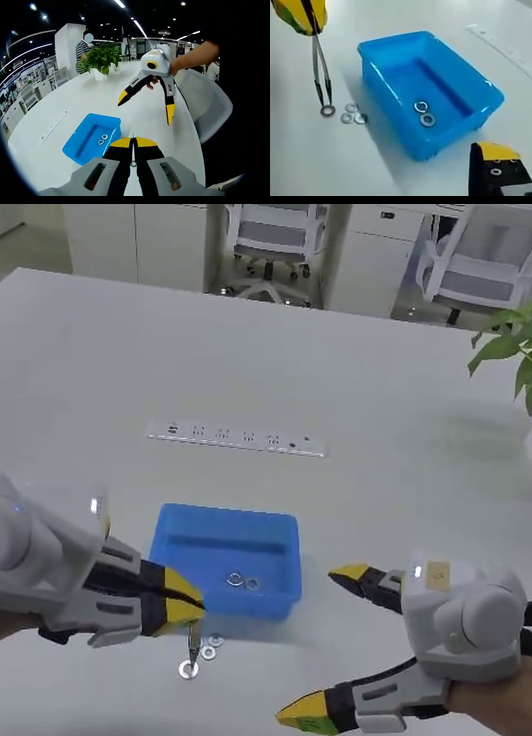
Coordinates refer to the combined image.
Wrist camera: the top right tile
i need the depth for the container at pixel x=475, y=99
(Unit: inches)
about 9.9in
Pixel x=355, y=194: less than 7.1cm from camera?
nope
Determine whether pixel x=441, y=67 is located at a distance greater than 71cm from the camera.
nope
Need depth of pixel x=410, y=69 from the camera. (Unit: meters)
about 0.309m
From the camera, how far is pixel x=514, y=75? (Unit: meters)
about 0.339m
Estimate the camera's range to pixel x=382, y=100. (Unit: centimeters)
about 23.6cm
